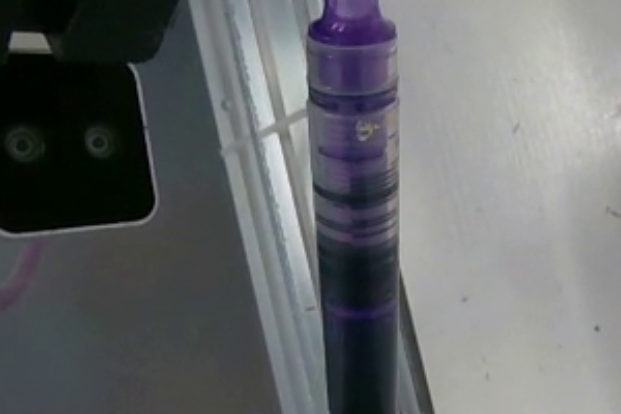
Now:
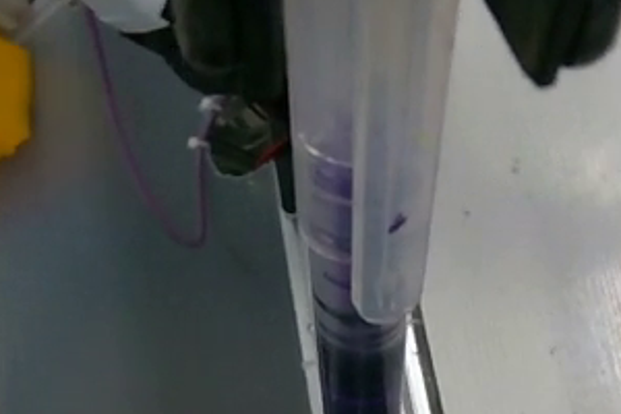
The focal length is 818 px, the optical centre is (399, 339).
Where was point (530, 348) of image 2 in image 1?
[488, 125]
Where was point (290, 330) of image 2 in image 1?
[204, 108]
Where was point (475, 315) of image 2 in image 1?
[419, 83]
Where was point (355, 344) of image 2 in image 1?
moved
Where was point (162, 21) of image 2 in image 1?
out of view
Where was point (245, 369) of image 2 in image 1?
[159, 159]
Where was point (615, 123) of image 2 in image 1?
out of view
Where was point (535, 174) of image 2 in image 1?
out of view
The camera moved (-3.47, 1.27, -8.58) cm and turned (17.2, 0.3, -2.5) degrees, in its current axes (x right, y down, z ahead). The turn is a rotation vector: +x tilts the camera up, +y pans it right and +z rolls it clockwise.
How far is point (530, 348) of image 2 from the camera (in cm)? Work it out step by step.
Same point in image 1: (488, 125)
Lens distortion: small
With the camera's turn undone = (488, 125) rotated by (-17.2, -0.3, 2.5) degrees = (485, 379)
Shift in x = 485 - 530 = -45 px
Pixels from centre = 485 - 399 = 86 px
Depth = (focal length · move right - pixels from centre · move ahead) / shift = (818 · (-3.47) - 86 · (-8.58)) / (-45) = (-2838.46 - (-737.88)) / (-45) = -2100.58 / (-45) = 46.7 cm
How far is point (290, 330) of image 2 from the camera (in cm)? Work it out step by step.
Same point in image 1: (204, 108)
Lens distortion: small
With the camera's turn undone = (204, 108) rotated by (-17.2, -0.3, 2.5) degrees = (212, 351)
Shift in x = 212 - 290 = -78 px
Pixels from centre = 212 - 399 = -187 px
Depth = (focal length · move right - pixels from centre · move ahead) / shift = (818 · (-3.47) - (-187) · (-8.58)) / (-78) = (-2838.46 - 1604.46) / (-78) = -4442.92 / (-78) = 57.0 cm
